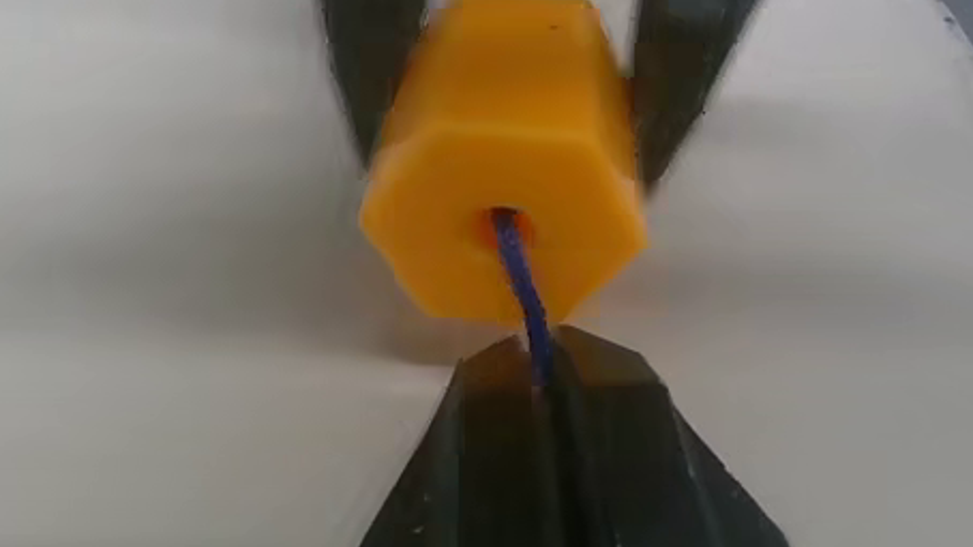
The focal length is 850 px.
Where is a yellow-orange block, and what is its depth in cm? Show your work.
Position in the image: (509, 116)
Opposite edges: (376, 156), (635, 156)
Size in the image = 635 − 376 = 259 px
Physical size ≈ 2.9 cm
Distance = focal length × physical size / size in the image = 850 × 2.9 / 259 = 9.5 cm
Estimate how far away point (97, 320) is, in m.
0.115
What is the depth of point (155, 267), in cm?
12.2
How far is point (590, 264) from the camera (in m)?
0.097
